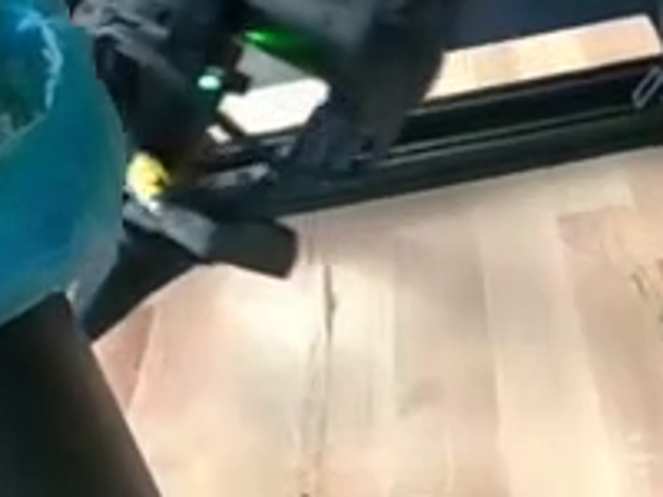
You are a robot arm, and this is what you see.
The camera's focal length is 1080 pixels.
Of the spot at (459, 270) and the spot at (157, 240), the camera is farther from the spot at (459, 270).
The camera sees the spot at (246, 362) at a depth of 53.8 centimeters.
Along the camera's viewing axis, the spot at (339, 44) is 42.1 centimeters out.
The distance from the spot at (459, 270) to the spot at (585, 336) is 9.0 centimeters.
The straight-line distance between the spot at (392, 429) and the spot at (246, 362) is 9.8 centimeters.
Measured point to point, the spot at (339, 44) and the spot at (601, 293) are 18.2 centimeters apart.
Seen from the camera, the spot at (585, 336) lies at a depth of 48.6 centimeters.
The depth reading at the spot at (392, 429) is 47.0 centimeters.
